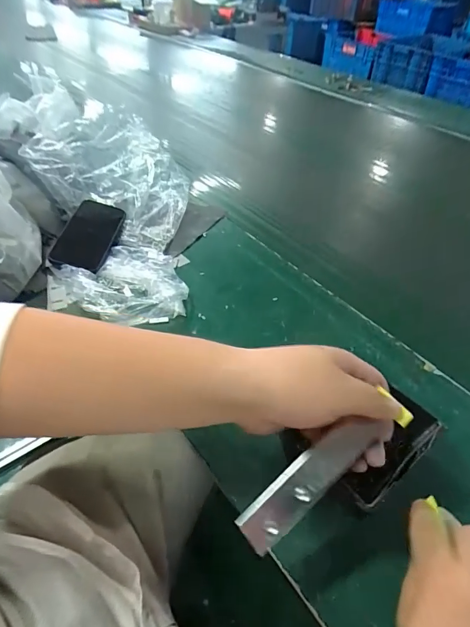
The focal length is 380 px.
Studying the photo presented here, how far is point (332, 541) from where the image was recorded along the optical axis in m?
0.32

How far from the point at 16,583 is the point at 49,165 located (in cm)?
57.4

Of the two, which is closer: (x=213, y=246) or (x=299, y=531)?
(x=299, y=531)

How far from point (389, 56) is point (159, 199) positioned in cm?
206.3

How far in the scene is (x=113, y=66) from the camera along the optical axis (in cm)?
221.5

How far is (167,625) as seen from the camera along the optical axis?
0.37 m

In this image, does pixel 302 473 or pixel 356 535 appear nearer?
pixel 302 473

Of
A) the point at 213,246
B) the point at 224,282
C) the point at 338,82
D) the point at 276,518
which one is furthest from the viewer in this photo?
the point at 338,82

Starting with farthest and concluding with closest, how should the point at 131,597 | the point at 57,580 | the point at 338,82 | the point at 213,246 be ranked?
the point at 338,82 → the point at 213,246 → the point at 131,597 → the point at 57,580

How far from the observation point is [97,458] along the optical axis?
495 millimetres

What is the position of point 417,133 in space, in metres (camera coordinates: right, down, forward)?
(0.611, -0.604, 1.262)

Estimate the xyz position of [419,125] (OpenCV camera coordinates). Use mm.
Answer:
(616, -626, 1255)

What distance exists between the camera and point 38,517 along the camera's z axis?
1.337 ft

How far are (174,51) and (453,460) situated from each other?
2.38 m

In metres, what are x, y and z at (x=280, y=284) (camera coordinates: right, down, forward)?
(0.067, -0.043, 0.555)

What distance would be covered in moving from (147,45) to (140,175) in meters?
2.27

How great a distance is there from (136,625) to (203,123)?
46.31 inches

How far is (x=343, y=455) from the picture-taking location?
27.5 cm

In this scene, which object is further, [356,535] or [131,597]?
[131,597]

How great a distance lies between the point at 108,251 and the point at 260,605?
0.89 meters

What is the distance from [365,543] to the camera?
319 mm

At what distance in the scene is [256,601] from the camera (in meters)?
0.90

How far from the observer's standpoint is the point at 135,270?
21.09 inches
